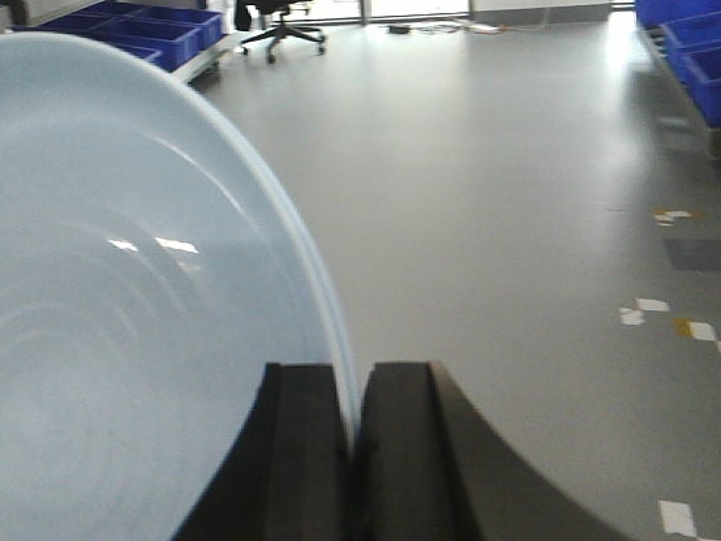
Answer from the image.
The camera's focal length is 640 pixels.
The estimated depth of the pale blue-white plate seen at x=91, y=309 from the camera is 18cm.
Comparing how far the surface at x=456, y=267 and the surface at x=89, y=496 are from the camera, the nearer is the surface at x=89, y=496.
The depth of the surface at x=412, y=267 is 194cm.
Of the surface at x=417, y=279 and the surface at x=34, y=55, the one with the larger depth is the surface at x=417, y=279.
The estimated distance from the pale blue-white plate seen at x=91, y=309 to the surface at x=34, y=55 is 7cm.
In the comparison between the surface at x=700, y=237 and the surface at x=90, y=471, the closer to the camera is the surface at x=90, y=471.
